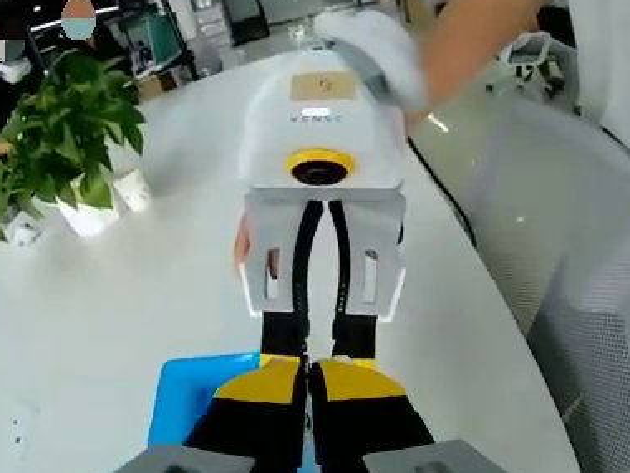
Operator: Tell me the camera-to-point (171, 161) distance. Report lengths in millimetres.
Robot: 798 mm.
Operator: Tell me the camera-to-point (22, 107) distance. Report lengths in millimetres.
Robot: 447 mm.
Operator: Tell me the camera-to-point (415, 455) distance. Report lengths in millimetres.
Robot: 59 mm.
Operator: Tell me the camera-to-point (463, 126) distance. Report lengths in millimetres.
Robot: 2141 mm.
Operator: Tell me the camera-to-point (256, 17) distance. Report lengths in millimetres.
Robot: 4691 mm.
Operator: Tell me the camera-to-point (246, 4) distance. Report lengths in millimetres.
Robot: 4562 mm.
